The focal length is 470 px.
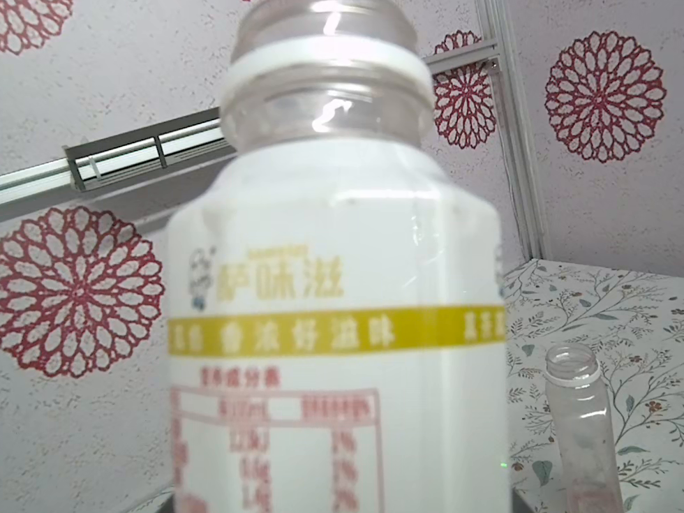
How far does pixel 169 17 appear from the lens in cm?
62.0

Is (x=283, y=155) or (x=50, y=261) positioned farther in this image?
(x=50, y=261)

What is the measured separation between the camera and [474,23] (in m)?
0.846

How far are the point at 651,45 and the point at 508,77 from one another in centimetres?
24.1

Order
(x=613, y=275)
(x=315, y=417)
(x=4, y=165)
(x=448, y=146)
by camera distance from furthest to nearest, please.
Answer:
(x=448, y=146) → (x=613, y=275) → (x=4, y=165) → (x=315, y=417)

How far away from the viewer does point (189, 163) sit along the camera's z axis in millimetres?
637

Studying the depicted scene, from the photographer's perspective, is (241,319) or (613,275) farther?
(613,275)

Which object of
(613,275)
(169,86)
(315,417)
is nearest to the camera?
(315,417)

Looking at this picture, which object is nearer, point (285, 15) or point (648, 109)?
point (285, 15)

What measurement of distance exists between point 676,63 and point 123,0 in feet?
2.472

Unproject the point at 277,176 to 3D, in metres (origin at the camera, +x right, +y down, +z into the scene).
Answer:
(-0.009, -0.010, 0.062)

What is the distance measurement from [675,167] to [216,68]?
69.3 centimetres

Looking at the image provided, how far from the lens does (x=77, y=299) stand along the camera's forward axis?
0.608 metres

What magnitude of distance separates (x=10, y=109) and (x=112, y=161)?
12.7 centimetres

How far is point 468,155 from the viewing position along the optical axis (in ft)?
2.859

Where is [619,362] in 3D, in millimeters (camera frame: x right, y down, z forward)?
(342, 123, 575)

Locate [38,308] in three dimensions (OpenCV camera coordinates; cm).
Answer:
(-37.5, 6.0, 59.0)

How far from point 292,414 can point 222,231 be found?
23 millimetres

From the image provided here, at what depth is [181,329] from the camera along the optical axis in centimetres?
6.5

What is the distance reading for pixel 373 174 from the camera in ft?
0.200

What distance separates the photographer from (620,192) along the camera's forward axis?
780 mm

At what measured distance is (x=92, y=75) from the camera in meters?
0.589

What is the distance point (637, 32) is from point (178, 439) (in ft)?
2.714
